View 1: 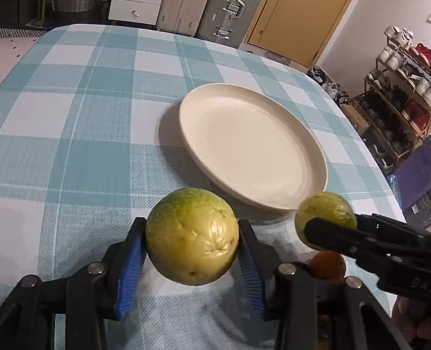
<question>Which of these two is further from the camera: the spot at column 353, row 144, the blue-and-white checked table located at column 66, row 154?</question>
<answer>The spot at column 353, row 144</answer>
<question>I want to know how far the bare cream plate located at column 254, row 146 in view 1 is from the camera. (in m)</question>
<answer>Around 0.318m</answer>
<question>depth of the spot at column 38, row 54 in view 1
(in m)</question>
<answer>Around 0.280m</answer>
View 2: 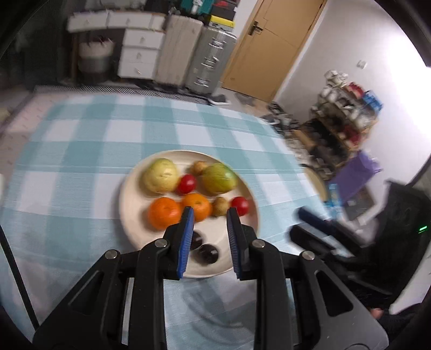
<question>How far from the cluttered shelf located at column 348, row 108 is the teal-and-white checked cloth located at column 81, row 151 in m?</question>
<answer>Around 1.982m</answer>
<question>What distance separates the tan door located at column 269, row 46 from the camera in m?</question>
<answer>Around 1.813m</answer>
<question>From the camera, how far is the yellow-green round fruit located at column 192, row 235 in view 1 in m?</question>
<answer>Around 0.096m</answer>
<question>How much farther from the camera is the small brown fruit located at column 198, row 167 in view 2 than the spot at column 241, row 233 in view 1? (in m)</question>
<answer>0.184m</answer>
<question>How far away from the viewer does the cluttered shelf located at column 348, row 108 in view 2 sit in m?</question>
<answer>Around 1.176m</answer>
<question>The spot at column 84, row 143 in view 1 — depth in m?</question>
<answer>Around 0.221m</answer>
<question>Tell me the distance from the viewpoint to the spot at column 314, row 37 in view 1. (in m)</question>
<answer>Around 2.239m</answer>
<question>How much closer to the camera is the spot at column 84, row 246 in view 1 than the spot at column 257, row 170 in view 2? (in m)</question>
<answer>0.235m</answer>
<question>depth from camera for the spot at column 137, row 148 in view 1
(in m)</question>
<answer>Around 0.247m</answer>
